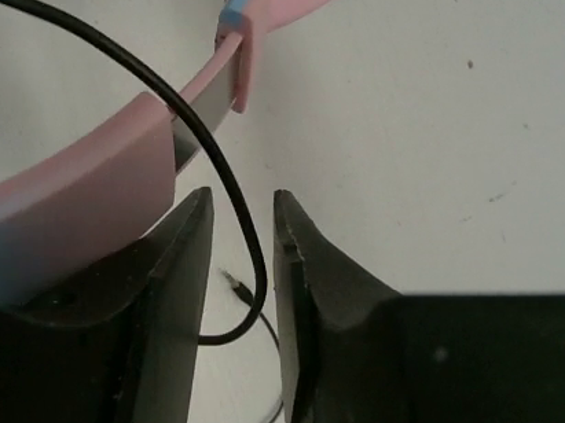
- the headband seen at (x=101, y=164) lateral side: Left
